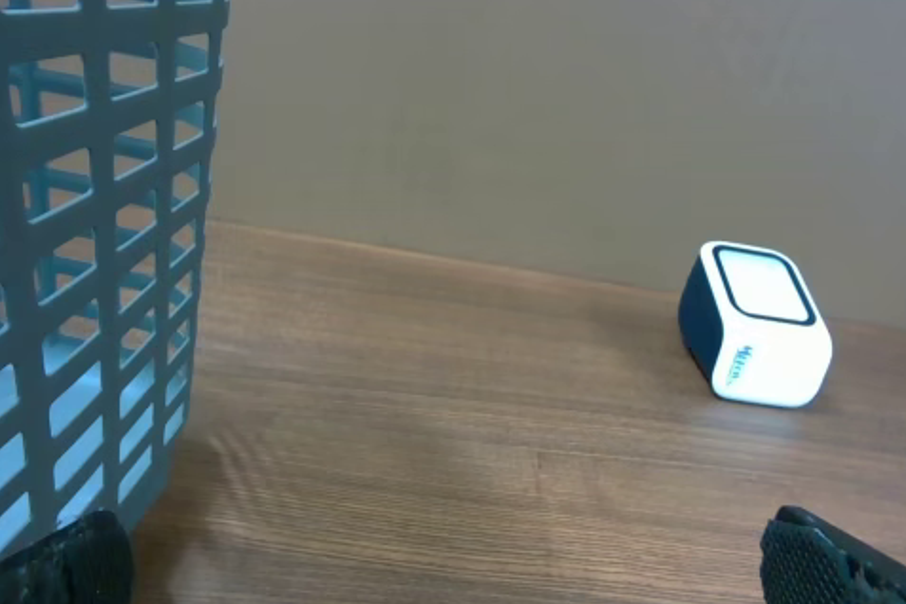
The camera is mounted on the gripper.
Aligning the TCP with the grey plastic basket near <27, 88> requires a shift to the left.
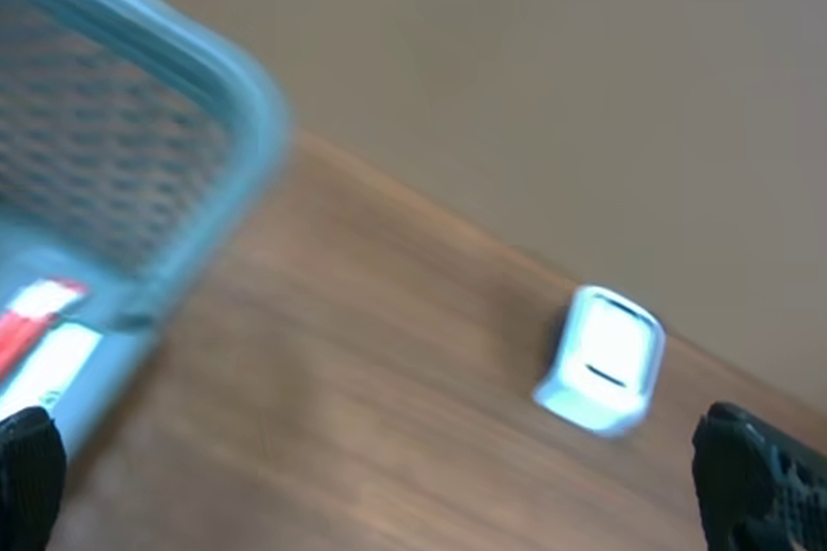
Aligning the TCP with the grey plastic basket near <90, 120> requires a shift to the left.
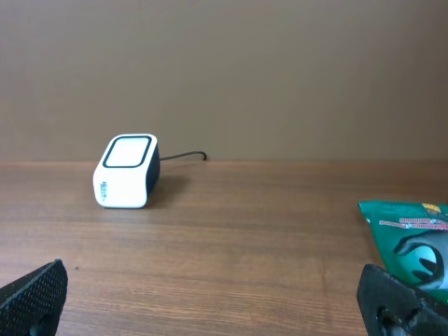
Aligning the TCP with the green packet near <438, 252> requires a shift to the right.
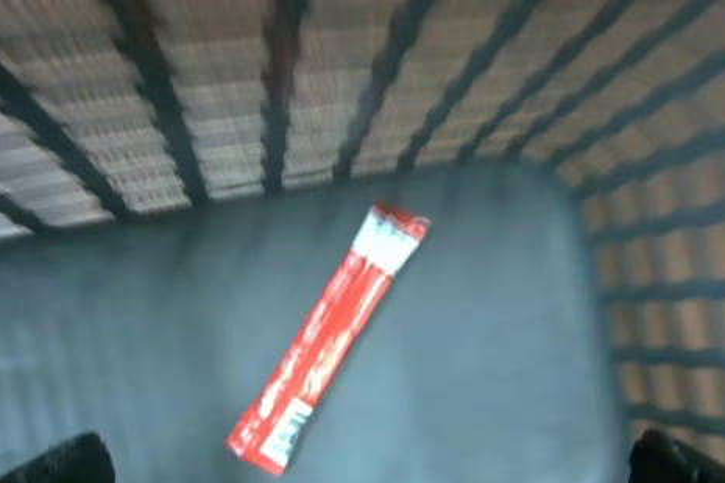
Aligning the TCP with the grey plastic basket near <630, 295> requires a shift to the right.
